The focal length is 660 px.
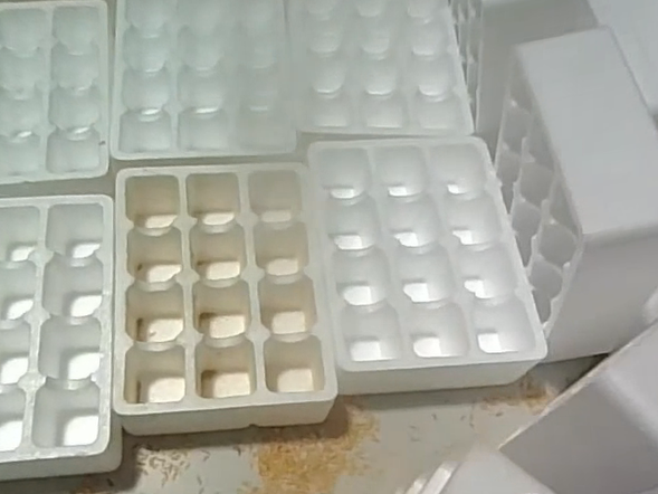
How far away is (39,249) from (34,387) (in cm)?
12.4

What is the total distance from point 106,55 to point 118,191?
18.0 cm

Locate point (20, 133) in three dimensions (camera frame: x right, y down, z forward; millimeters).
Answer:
(-322, -118, 668)

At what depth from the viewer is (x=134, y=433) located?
0.563 meters

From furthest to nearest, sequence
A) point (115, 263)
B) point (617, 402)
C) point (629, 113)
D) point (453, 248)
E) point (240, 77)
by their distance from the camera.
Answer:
point (240, 77), point (453, 248), point (115, 263), point (629, 113), point (617, 402)

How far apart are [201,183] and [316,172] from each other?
4.44 inches

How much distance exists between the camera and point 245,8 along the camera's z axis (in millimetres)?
742

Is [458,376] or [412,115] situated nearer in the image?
[458,376]

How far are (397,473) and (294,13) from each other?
1.644ft

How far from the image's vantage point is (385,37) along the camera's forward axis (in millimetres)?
771

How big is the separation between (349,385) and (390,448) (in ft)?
0.224

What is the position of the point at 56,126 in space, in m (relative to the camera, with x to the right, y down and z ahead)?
(-0.274, -0.120, 0.646)

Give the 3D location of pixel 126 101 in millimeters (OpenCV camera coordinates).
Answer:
(-208, -148, 669)

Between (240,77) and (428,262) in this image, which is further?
(240,77)

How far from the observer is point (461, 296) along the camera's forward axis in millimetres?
604

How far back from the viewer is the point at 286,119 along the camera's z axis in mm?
693

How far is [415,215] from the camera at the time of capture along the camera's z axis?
65.2 centimetres

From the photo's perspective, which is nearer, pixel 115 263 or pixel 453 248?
pixel 115 263

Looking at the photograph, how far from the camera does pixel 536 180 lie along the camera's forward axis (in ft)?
1.839

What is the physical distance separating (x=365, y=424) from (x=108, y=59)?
0.455m

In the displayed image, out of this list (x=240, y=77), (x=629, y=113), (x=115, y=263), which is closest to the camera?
(x=629, y=113)

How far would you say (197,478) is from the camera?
55.6cm

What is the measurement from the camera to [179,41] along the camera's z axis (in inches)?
28.05
